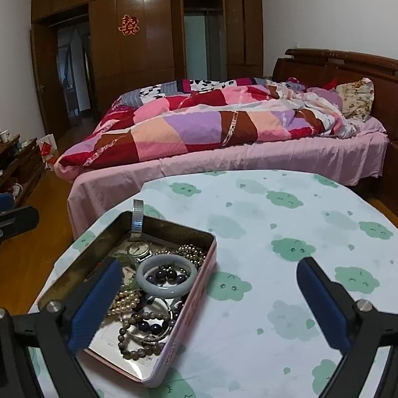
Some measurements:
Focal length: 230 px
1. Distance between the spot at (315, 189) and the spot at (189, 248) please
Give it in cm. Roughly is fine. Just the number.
28
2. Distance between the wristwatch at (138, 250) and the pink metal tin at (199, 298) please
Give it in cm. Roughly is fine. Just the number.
11
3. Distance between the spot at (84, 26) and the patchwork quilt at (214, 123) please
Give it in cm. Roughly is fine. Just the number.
404
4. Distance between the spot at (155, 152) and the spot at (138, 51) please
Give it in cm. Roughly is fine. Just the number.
258
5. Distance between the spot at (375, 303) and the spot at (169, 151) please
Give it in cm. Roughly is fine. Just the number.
86
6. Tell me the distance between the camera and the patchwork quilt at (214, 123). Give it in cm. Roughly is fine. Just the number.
96
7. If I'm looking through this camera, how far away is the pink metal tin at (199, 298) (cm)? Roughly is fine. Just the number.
24
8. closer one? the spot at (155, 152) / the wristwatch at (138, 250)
wristwatch at (138, 250)
